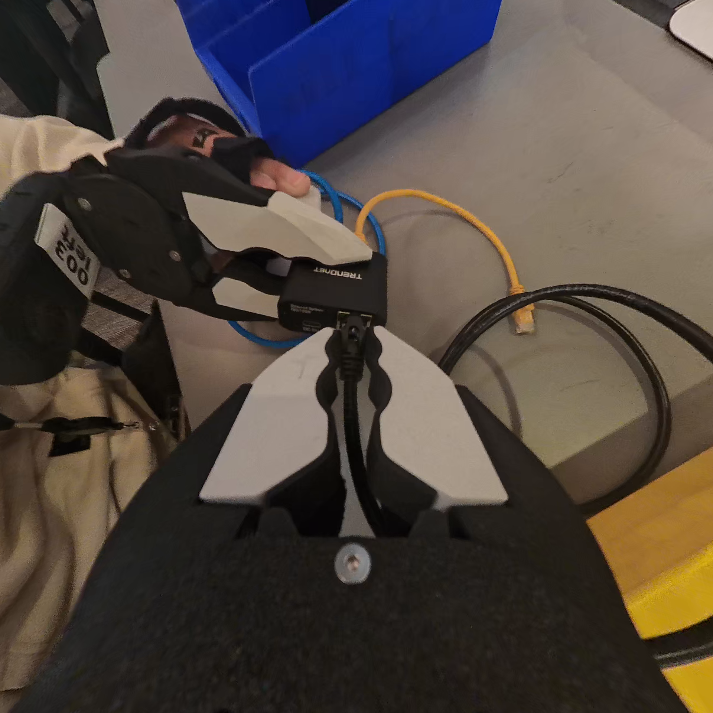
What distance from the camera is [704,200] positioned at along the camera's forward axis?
0.776ft

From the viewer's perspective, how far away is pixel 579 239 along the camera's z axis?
0.816ft

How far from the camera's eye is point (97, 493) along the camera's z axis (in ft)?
0.93

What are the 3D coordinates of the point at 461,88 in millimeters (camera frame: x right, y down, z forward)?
(114, -290, 324)

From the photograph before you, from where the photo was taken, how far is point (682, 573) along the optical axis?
0.335 ft

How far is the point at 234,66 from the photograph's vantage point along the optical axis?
0.38m

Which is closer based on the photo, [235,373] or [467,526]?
[467,526]

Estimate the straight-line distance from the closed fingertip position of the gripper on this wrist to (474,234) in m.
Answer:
0.19

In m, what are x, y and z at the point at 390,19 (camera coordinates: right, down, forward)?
(0.029, -0.295, 0.262)

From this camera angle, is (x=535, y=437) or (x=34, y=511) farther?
(x=34, y=511)

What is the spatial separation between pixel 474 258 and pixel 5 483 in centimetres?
42.6

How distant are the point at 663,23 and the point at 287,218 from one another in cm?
45.3

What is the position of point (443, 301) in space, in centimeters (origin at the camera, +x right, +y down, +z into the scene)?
(7.5, -4.7, 25.7)

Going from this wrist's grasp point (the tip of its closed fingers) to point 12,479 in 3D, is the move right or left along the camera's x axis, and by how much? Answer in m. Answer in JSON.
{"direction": "left", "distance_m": 0.277}

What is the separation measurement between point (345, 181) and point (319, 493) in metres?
0.33

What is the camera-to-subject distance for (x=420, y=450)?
0.07m

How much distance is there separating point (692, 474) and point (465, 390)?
0.18m

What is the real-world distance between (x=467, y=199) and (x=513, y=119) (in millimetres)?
104

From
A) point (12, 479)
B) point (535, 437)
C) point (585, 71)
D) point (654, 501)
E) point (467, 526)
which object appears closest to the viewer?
point (467, 526)

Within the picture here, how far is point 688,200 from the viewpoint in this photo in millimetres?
239

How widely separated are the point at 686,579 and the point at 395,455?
23.2cm

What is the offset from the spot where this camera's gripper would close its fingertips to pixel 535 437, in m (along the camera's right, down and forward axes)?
(0.128, 0.067, 0.069)

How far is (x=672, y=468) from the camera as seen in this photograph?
19.2 centimetres

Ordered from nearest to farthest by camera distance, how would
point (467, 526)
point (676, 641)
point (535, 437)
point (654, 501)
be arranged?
point (467, 526) → point (676, 641) → point (654, 501) → point (535, 437)

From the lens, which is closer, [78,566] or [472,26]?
[78,566]

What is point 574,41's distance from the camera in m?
0.31

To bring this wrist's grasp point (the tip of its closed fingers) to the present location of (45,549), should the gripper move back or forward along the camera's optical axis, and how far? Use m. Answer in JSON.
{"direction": "forward", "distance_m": 0.105}
